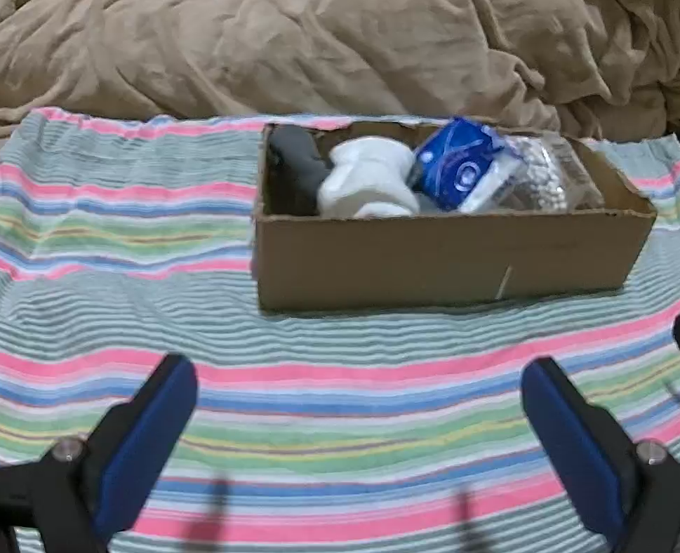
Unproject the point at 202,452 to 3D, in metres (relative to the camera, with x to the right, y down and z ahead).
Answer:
(-0.061, 0.079, 0.174)

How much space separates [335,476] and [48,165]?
1.128 ft

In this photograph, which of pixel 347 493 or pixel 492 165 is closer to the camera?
pixel 347 493

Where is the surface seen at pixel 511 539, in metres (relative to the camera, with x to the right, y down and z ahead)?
(0.073, 0.117, 0.152)

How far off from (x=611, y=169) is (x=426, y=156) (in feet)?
0.479

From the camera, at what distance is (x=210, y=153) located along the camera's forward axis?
357 millimetres

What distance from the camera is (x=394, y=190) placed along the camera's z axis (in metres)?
0.217

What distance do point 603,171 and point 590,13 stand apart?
277 millimetres

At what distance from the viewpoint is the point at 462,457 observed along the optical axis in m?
0.180

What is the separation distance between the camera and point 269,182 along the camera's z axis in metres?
0.272

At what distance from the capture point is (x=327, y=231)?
0.205 meters

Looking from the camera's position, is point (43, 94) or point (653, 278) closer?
point (653, 278)

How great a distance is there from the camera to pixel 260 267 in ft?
0.723

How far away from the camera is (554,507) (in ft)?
0.533

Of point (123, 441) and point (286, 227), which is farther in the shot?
point (286, 227)

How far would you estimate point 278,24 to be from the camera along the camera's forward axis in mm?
408

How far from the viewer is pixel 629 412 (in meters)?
0.199

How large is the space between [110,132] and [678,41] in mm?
674

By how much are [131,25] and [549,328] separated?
522 millimetres

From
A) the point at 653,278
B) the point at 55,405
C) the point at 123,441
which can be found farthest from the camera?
the point at 653,278

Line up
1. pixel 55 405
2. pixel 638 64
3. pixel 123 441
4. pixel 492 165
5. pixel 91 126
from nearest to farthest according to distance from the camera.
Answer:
pixel 123 441 → pixel 55 405 → pixel 492 165 → pixel 91 126 → pixel 638 64

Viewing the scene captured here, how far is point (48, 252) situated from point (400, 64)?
370mm

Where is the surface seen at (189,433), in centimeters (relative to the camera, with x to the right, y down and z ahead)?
(-6.9, 7.2, 18.0)
